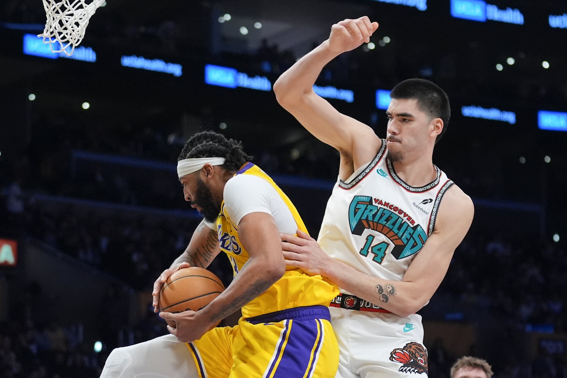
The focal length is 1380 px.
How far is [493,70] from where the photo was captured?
51737 mm

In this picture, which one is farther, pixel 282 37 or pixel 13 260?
pixel 282 37

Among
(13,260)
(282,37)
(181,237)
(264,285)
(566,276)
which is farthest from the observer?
(282,37)

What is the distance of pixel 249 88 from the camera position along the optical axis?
37675 millimetres

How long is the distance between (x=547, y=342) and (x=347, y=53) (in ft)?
53.2

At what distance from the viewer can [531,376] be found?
30458 mm

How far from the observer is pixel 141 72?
117ft

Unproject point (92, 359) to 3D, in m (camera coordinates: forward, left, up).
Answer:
(22.86, 3.16, -2.82)

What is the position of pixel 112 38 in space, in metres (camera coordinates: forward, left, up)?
(34.92, 4.30, 3.80)

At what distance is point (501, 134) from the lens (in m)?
44.4

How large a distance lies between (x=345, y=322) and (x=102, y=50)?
88.3 feet

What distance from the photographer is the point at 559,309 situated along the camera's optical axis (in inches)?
1403

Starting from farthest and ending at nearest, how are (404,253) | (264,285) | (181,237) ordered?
(181,237) > (404,253) > (264,285)

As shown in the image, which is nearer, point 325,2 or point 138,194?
point 138,194

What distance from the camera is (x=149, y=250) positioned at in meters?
29.8

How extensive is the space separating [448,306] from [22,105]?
45.0ft

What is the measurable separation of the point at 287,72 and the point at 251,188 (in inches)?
46.7

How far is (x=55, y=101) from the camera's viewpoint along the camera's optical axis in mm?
44907

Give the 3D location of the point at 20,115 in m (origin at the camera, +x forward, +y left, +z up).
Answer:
(39.37, 7.48, 2.10)

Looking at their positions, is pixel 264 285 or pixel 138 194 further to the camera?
pixel 138 194

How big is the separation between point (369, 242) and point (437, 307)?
26369mm

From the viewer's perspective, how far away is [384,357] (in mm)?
7456

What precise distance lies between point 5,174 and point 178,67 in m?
7.06
